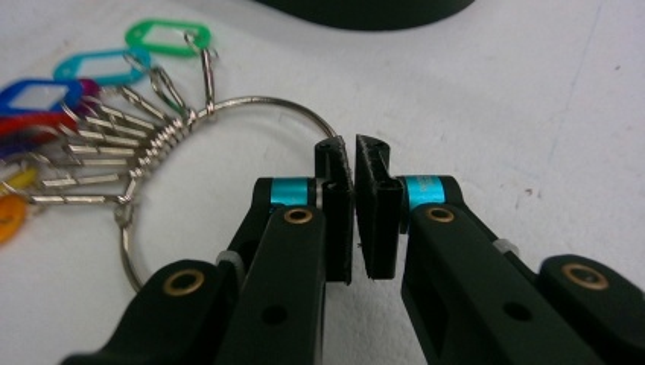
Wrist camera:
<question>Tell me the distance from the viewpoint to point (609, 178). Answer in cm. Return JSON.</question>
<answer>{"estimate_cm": 12.5}</answer>
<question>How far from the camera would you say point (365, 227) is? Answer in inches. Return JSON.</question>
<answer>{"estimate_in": 3.5}</answer>
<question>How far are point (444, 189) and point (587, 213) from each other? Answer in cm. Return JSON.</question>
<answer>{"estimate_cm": 7.4}</answer>
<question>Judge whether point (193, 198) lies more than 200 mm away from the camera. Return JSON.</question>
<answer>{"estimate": false}</answer>
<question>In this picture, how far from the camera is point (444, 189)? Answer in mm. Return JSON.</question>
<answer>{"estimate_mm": 83}</answer>
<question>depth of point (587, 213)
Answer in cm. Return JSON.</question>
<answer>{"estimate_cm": 11.8}</answer>
